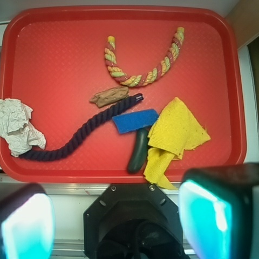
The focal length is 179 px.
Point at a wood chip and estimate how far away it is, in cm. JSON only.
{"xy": [109, 96], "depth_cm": 28.6}
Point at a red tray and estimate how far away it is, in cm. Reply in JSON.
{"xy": [55, 54], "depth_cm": 30.5}
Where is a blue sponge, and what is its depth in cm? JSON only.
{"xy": [135, 120], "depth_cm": 27.6}
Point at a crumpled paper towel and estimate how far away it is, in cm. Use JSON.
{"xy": [9, 125], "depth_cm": 26.3}
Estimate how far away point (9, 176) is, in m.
0.287
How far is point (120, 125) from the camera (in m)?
0.277
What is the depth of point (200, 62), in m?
0.306
